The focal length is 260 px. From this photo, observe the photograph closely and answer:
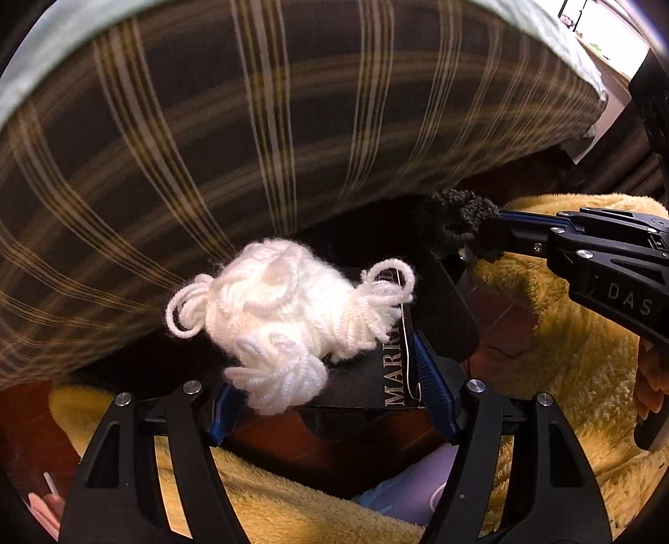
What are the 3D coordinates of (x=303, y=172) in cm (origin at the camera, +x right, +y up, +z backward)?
(-1.4, 4.2, -10.5)

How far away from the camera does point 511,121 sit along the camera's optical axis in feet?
0.47

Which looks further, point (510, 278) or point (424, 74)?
point (510, 278)

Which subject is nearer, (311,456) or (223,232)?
(223,232)

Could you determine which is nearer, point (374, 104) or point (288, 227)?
point (374, 104)

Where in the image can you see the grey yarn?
(460, 213)

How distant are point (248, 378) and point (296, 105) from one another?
0.09 meters

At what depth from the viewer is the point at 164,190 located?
0.242 ft

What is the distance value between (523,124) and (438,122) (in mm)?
133

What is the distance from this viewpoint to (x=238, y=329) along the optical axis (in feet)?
0.23

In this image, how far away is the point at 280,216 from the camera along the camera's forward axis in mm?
128

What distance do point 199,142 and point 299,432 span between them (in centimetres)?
46.9

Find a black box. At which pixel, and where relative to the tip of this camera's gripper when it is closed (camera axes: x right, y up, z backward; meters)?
(368, 376), offset (0.013, -0.007, 0.037)

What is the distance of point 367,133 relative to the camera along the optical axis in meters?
0.10

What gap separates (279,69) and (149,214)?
69 millimetres

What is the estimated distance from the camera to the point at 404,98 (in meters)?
0.09

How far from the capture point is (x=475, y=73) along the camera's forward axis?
89 millimetres

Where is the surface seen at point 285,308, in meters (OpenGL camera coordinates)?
(-0.015, -0.011, -0.075)

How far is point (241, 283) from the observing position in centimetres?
7.8

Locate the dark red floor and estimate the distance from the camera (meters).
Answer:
(501,317), 0.507 meters
